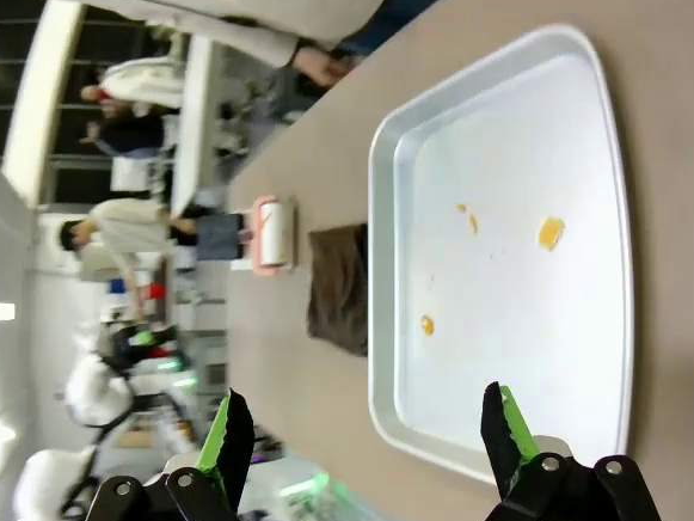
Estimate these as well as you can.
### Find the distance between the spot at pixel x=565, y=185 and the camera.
Its depth is about 30.0 cm.

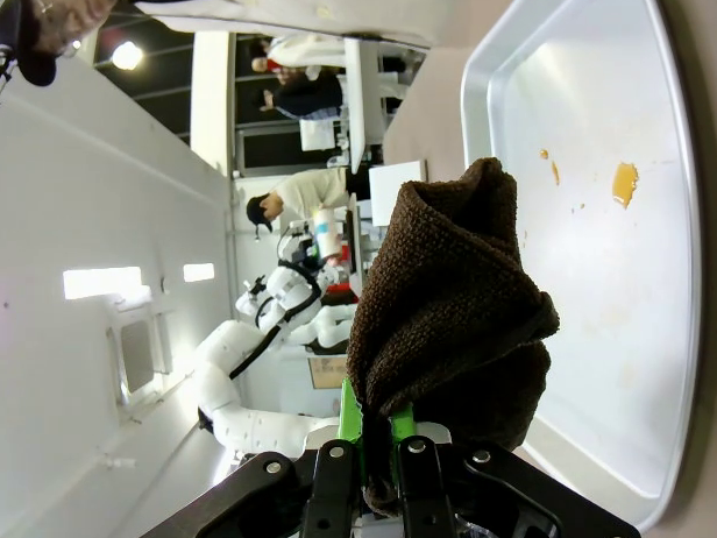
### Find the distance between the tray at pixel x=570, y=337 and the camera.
Its depth is about 29.2 cm.

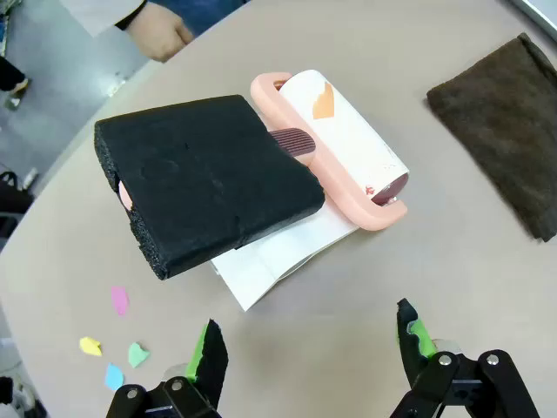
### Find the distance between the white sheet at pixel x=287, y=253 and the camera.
Its depth is about 15.8 cm.

